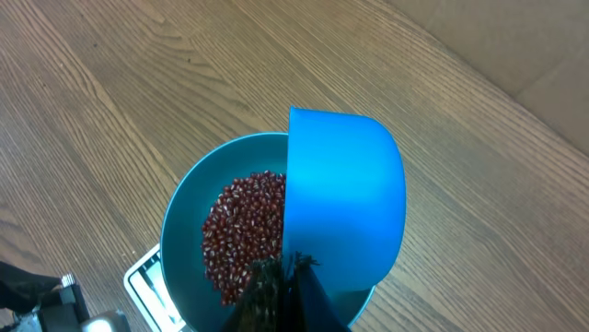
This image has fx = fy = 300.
- bright blue bowl (x, y): x=179, y=217
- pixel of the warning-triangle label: can't see any warning-triangle label
- distance between the spot at x=166, y=295 and the spot at x=132, y=86 (millimeters): 261
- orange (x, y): no orange visible
- depth of the red-brown beans (millimeters): 270
- can see the blue scoop: yes
